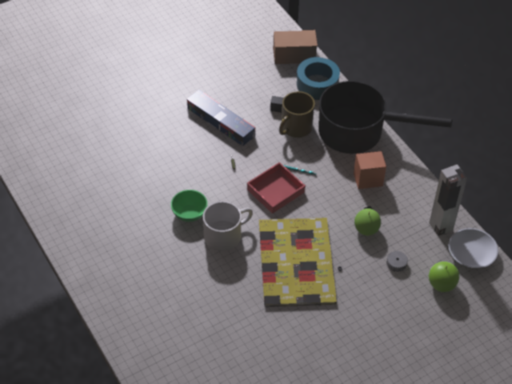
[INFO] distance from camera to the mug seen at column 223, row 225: 8 feet
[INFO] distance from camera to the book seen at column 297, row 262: 8 feet
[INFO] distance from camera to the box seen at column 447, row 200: 8 feet
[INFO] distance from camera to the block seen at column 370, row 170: 8 feet
